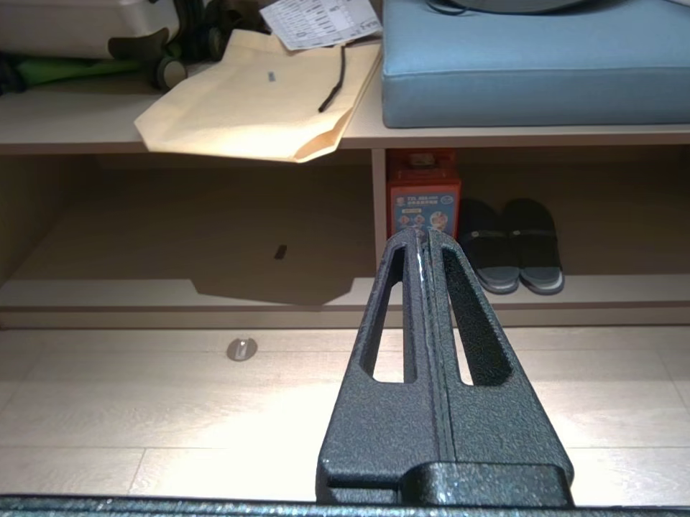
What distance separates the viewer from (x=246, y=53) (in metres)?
0.909

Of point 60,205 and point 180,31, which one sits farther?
point 60,205

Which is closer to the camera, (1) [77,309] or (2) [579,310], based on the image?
(2) [579,310]

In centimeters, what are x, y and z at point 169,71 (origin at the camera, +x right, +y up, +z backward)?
(-28.6, 30.8, -79.1)

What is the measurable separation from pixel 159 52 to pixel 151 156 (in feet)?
1.839

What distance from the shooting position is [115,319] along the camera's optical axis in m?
0.977

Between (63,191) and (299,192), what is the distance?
0.577 m

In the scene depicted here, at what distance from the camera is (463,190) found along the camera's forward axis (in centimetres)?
113.4

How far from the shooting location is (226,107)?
28.69 inches

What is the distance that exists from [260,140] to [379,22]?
504mm

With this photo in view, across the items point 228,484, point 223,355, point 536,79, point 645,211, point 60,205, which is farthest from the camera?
point 60,205

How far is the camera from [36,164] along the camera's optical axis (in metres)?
1.112

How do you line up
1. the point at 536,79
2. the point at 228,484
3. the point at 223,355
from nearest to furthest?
1. the point at 536,79
2. the point at 228,484
3. the point at 223,355

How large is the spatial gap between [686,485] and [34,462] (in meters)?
1.045

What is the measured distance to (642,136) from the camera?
631mm

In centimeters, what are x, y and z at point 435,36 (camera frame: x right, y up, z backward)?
(13.5, 32.7, -68.2)

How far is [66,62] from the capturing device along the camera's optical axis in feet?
2.771

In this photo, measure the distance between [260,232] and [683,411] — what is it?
0.902 metres

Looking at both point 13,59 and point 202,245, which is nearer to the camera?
point 13,59

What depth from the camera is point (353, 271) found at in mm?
971

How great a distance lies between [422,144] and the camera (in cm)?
67.1

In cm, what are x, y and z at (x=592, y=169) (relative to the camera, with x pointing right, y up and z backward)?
(64.4, 23.3, -116.6)

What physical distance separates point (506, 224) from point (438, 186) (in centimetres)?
24.3
